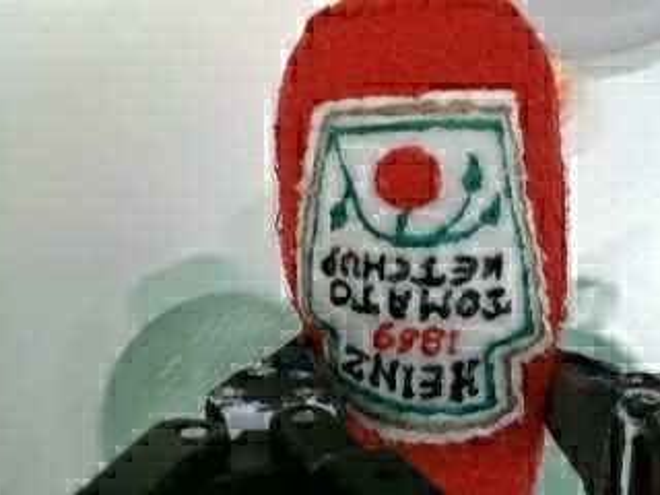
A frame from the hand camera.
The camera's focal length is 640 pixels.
Let me know the depth of the point at column 170, row 145.
[a] 10.9 cm
[b] 21.1 cm
[c] 40.8 cm
[d] 79.0 cm
c
How much distance separates the camera from the point at column 302, row 458?
[a] 1.4 cm
[b] 2.7 cm
[c] 9.6 cm
[d] 5.1 cm
c
The point at column 260, row 444 further away than the point at column 172, row 403?
[a] Yes
[b] No
b
Report the depth value at the point at column 23, row 85.
[a] 157.7 cm
[b] 78.8 cm
[c] 19.7 cm
[d] 39.4 cm
d
i need the depth for the point at column 135, row 306
[a] 26.7 cm
[b] 60.9 cm
[c] 92.0 cm
[d] 40.4 cm
d
Using depth, how far is the point at column 188, row 54 from the point at column 23, row 85?
[a] 2.5 cm
[b] 1.2 cm
[c] 10.5 cm
[d] 5.2 cm
c
